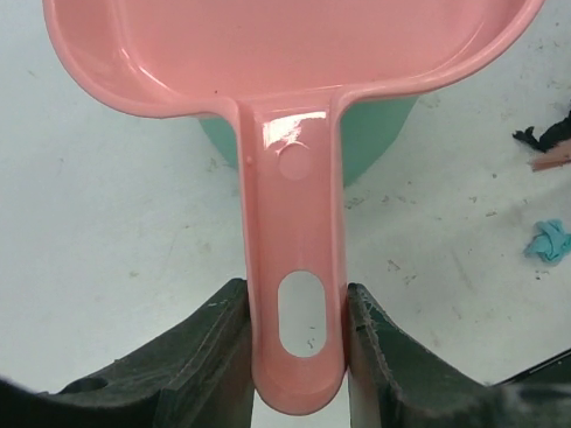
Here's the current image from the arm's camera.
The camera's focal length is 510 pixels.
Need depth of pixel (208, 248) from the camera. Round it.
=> 53cm from the camera.
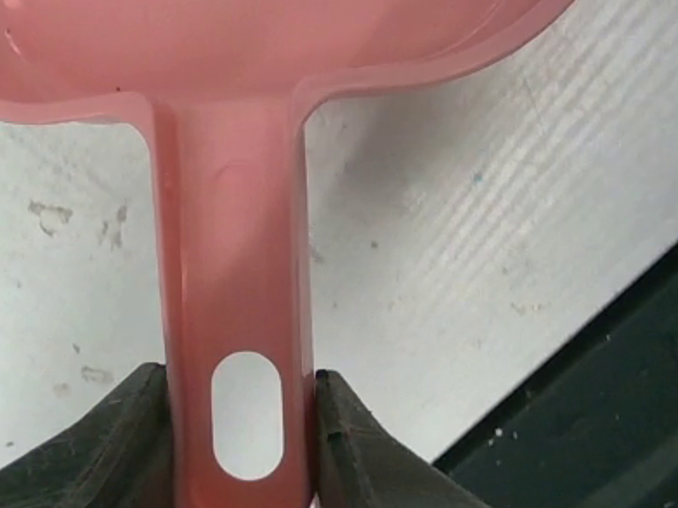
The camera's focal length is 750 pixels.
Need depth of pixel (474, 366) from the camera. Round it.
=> 23cm from the camera.
